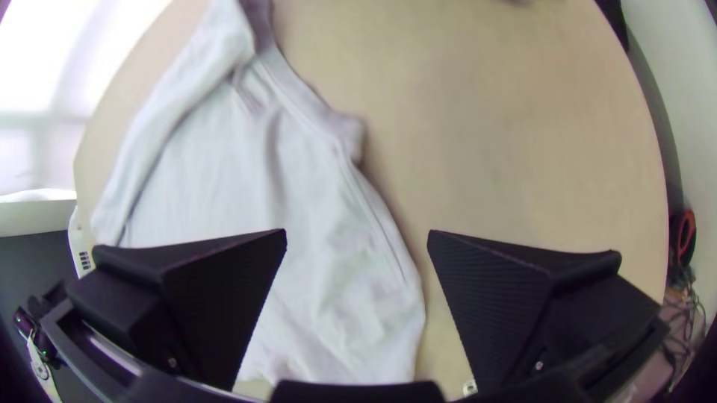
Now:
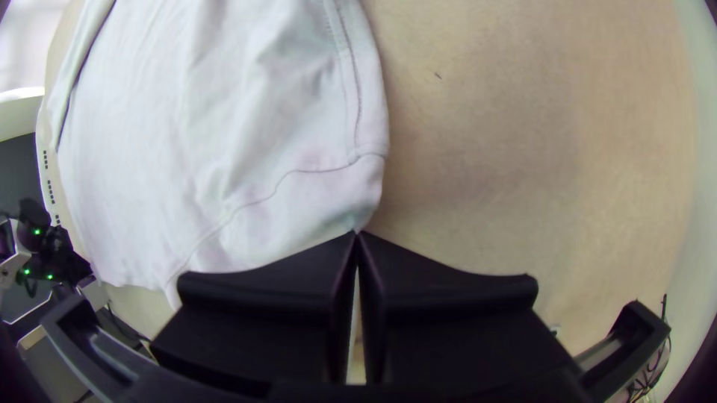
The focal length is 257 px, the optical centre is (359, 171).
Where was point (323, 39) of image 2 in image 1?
[363, 224]
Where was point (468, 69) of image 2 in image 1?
[452, 219]
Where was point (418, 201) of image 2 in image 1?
[436, 297]
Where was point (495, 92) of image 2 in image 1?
[471, 227]
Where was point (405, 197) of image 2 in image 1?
[429, 296]
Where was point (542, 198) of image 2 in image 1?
hidden
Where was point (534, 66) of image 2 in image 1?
[495, 200]
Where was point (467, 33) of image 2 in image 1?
[448, 196]
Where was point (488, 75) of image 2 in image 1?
[465, 218]
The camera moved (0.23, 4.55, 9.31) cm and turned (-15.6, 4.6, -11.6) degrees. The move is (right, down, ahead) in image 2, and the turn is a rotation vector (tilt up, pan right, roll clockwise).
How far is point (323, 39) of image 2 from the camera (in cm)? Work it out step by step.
In image 1: (363, 224)
Lens distortion: too large to triangulate
Depth by eye ≈ 11.1 cm
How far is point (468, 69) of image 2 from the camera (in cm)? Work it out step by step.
In image 1: (452, 219)
Lens distortion: too large to triangulate
Depth by eye ≈ 10.7 cm
